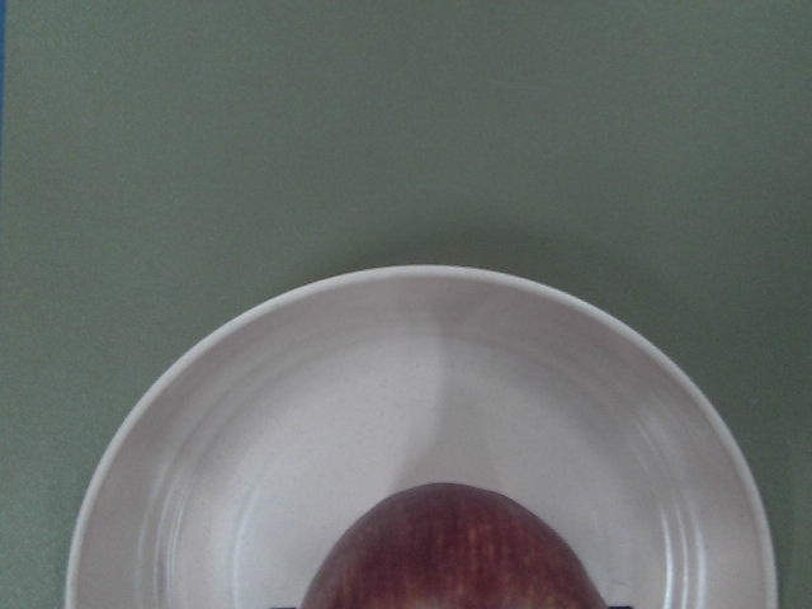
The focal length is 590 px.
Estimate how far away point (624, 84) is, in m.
0.19
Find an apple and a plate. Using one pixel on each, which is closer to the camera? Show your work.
Apple: at (451, 552), depth ≈ 13.8 cm
Plate: at (432, 381), depth ≈ 18.5 cm
Comparison: 13.8 < 18.5
Closer: apple
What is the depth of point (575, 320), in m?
0.17
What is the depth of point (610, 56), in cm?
18.5
